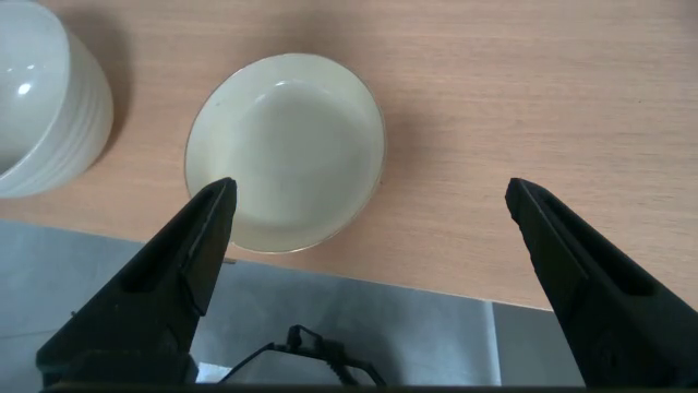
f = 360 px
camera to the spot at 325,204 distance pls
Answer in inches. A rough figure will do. I'd say 9in.
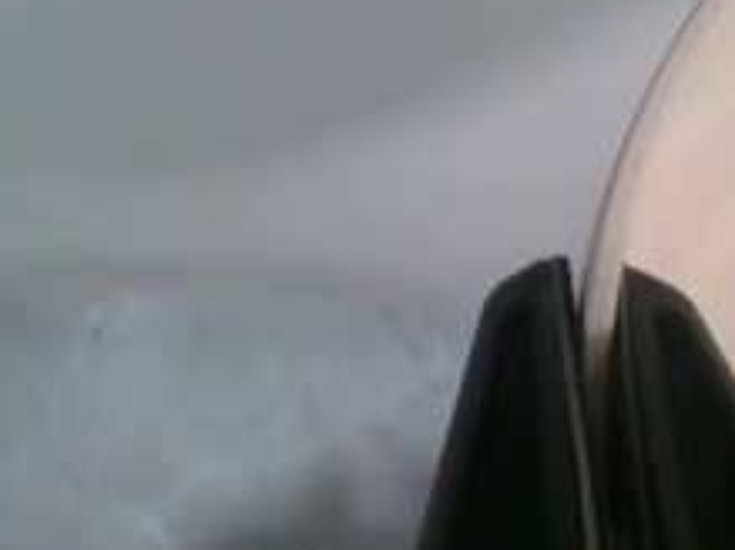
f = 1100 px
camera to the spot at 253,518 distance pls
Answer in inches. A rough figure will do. I'd say 28in.
